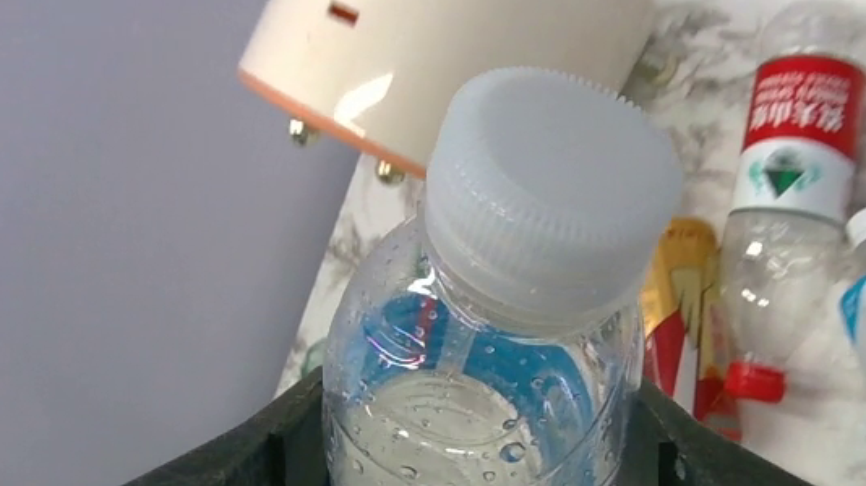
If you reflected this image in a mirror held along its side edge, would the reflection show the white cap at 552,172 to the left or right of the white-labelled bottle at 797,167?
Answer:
right
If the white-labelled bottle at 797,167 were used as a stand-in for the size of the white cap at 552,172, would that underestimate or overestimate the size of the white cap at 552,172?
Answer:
overestimate
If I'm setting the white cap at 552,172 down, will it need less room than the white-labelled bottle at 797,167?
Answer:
yes
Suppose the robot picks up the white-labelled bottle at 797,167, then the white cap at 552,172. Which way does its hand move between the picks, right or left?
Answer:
left
